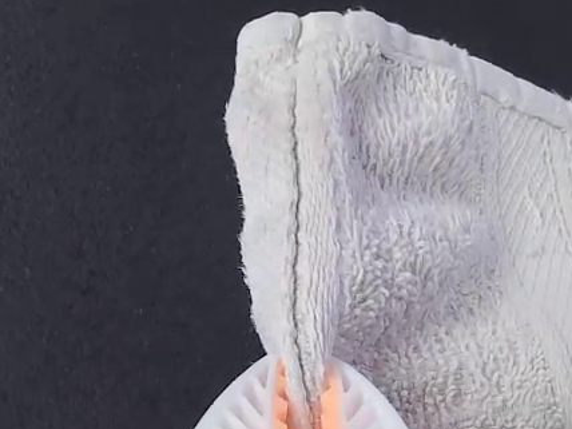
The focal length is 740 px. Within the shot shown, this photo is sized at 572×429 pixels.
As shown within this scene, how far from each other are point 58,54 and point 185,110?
0.177 feet

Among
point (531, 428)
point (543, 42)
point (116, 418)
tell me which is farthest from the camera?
point (543, 42)

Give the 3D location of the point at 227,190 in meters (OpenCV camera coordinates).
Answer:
(-0.018, -0.007, 0.224)

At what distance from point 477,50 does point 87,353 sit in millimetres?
164

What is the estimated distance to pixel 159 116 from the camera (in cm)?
23.4

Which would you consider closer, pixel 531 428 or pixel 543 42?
pixel 531 428

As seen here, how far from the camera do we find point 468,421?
0.140 m

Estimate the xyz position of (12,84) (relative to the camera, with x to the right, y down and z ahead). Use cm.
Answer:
(-9.6, -4.6, 23.8)

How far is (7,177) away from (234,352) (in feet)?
0.309

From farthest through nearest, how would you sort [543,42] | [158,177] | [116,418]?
[543,42]
[158,177]
[116,418]

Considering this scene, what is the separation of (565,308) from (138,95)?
15.1cm

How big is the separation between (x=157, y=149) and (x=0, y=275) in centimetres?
6.4

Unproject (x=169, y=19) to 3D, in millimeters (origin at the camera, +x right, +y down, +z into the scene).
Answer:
(-41, -69, 249)

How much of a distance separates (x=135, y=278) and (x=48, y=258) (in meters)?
0.029

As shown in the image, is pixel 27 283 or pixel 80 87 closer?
pixel 27 283

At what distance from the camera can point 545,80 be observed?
24.3cm

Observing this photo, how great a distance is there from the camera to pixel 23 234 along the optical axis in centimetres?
21.8

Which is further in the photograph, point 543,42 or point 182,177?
point 543,42

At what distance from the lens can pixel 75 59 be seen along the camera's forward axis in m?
0.242

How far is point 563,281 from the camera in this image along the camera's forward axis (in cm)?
15.8

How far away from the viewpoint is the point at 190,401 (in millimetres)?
200

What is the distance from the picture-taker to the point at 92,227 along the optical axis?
21.9 cm

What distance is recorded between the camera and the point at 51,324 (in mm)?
207
